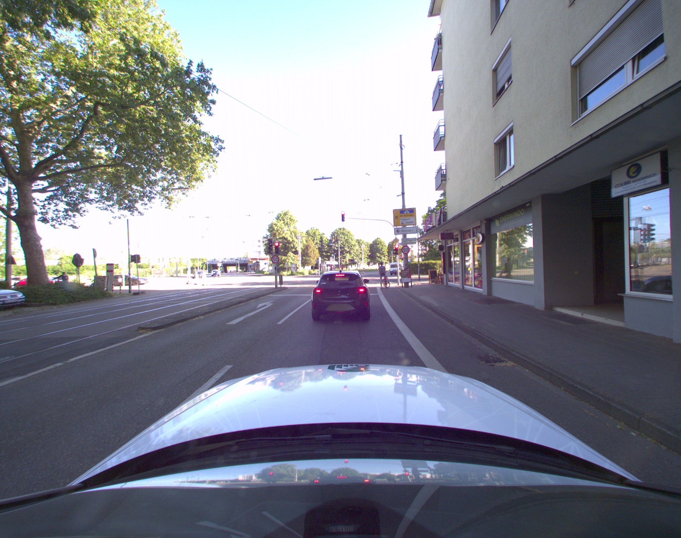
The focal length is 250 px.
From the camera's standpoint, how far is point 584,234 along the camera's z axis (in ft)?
22.7

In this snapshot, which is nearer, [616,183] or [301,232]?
[616,183]

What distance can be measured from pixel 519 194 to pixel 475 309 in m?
3.40

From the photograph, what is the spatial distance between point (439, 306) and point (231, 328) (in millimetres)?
6485

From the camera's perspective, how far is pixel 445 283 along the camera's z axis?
55.0ft

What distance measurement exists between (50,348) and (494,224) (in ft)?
43.2

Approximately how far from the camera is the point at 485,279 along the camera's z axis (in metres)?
10.7

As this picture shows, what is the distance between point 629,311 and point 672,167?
254cm

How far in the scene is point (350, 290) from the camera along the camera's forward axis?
7.12 meters

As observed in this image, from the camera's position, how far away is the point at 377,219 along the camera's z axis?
2078cm

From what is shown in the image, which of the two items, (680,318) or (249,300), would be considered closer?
(680,318)

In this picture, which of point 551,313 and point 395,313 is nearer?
point 551,313

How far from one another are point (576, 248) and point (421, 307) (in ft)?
15.3

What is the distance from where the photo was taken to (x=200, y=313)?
819 centimetres

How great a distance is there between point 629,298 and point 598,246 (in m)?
3.03

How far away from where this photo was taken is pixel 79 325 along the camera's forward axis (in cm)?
728

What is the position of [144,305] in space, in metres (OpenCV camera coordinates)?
(-8.91, 1.68, 11.28)

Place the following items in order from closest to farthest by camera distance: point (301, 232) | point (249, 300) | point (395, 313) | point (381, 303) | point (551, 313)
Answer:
point (551, 313) < point (395, 313) < point (381, 303) < point (249, 300) < point (301, 232)

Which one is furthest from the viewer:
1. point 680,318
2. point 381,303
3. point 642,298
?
point 381,303

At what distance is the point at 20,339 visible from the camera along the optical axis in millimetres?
5916

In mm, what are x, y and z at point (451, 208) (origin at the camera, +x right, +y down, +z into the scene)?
(6233, -3407, 15003)

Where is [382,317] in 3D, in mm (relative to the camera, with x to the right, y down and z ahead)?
(1114, 1479, 7685)

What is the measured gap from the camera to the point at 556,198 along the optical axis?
6.99 metres
